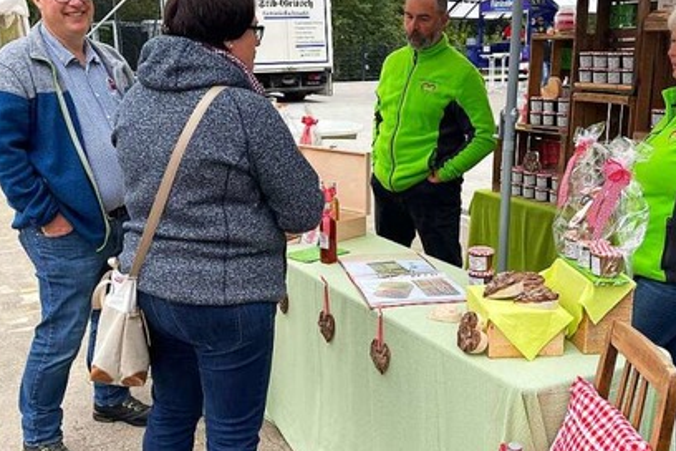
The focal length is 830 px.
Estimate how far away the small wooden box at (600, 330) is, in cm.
213.9
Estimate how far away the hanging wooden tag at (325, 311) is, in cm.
279.9
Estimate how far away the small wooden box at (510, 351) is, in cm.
209.4
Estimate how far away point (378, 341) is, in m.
2.46
